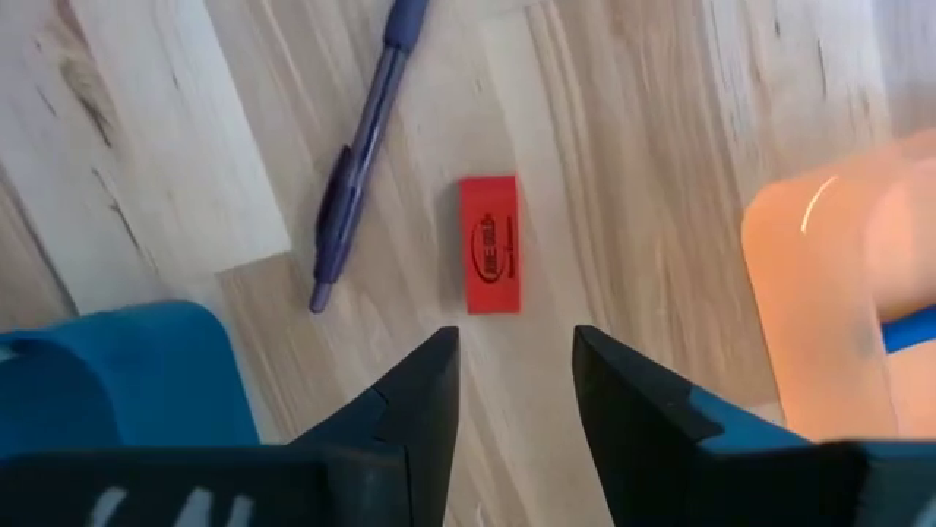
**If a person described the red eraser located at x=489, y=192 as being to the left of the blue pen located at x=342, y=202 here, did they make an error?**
Yes.

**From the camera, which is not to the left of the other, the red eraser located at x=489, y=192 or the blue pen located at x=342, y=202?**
The red eraser.

